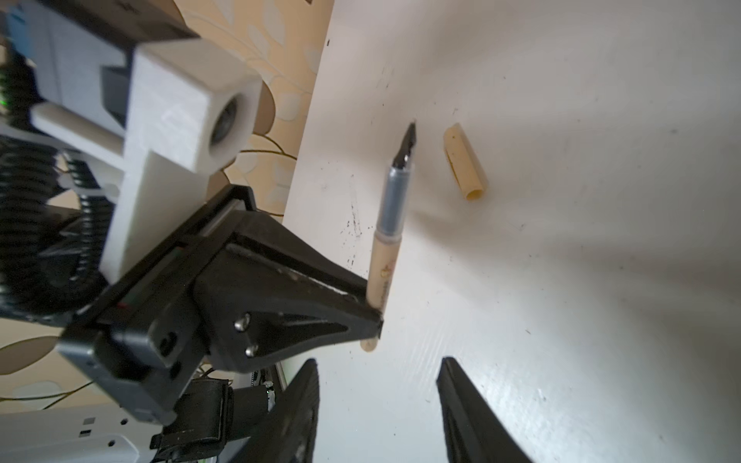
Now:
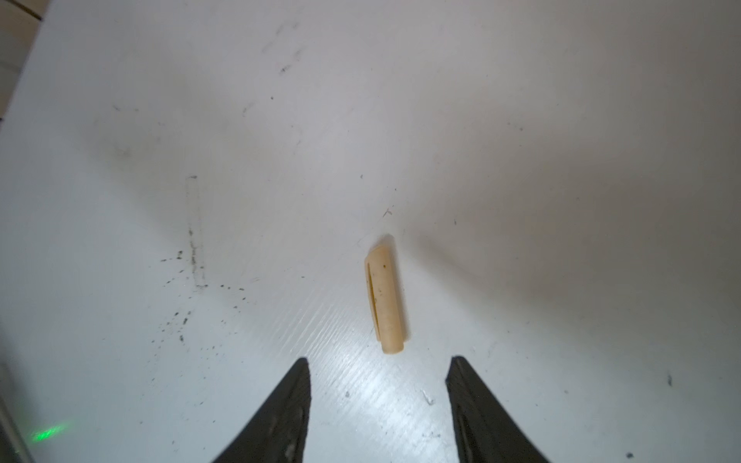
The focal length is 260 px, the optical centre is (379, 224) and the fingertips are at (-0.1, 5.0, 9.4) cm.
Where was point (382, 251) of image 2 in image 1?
[451, 129]
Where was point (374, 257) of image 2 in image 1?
[446, 136]
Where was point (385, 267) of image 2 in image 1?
[454, 137]
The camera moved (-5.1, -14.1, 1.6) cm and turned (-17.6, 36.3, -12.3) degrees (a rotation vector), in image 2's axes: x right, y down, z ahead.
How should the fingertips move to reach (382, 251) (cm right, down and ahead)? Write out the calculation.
Match in image 1: (451, 129)
Lens distortion: small
With the camera's turn undone = (451, 129) rotated by (17.6, -36.3, 12.3) degrees = (311, 24)
Shift in y = 24 - 251 = -227 px
Pixels from centre = 24 - 224 = -200 px
Depth = (focal length * move down - pixels from centre * move ahead) / shift = (260 * (-14.1) - (-200) * 1.6) / (-227) = (-3666 - (-320)) / (-227) = -3346 / (-227) = 14.7 cm
Right of the camera = (x - centre x) * depth / focal length = (382 - 379) * 14.7 / 260 = 0.2 cm
Down from the camera = (y - centre y) * depth / focal length = (251 - 224) * 14.7 / 260 = 1.5 cm
Offset = (right, down, depth) - fingertips = (0.2, 1.5, 14.7) - (-0.1, 5.0, 9.4) = (0.3, -3.5, 5.3) cm
Between the fingers? no
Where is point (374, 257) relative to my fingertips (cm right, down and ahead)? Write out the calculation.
Match in image 1: (446, 136)
Lens distortion: small
With the camera's turn undone = (446, 136) rotated by (17.6, -36.3, 12.3) degrees = (304, 29)
Shift in y = 29 - 257 = -228 px
Pixels from centre = 29 - 224 = -195 px
Depth = (focal length * move down - pixels from centre * move ahead) / shift = (260 * (-14.1) - (-195) * 1.6) / (-228) = (-3666 - (-312)) / (-228) = -3354 / (-228) = 14.7 cm
Right of the camera ≈ -0.3 cm
Down from the camera ≈ 1.7 cm
Offset = (right, down, depth) - fingertips = (-0.3, 1.7, 14.7) - (-0.1, 5.0, 9.4) = (-0.2, -3.3, 5.3) cm
Between the fingers? no
